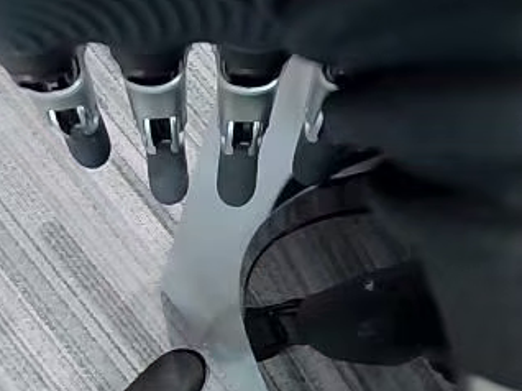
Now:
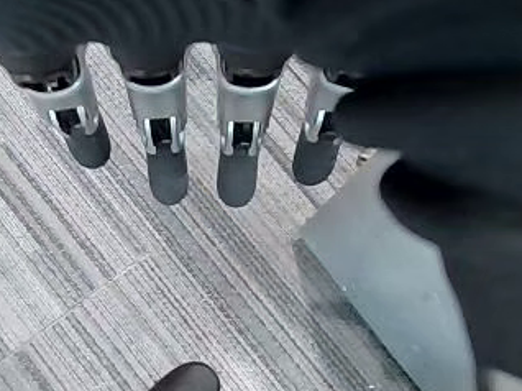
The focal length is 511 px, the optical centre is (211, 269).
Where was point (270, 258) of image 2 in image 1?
[135, 309]
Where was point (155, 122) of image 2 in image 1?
on the gripper
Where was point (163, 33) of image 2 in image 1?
on the gripper
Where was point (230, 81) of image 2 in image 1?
on the gripper
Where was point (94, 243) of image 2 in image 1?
out of view
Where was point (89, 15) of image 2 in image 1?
on the gripper
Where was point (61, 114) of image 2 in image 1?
on the gripper
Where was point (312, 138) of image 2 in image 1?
on the gripper
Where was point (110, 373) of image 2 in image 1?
out of view
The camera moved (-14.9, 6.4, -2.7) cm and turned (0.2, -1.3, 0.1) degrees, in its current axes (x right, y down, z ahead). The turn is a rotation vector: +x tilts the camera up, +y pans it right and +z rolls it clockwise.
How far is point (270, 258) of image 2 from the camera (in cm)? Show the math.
In image 1: (135, 309)
Lens distortion: small
With the camera's turn undone = (135, 309) rotated by (-0.2, 1.3, -0.1) degrees = (147, 311)
Shift in x = 147 - 270 = -123 px
Pixels from centre = 147 - 211 = -64 px
Depth = (focal length * move right - pixels from centre * move ahead) / shift = (511 * (-14.9) - (-64) * (-2.7)) / (-123) = (-7613.9 - 172.8) / (-123) = -7786.7 / (-123) = 63.3 cm
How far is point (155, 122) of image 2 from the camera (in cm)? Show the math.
In image 1: it moves with the camera, so can't triangulate
Depth ~ 15.1 cm
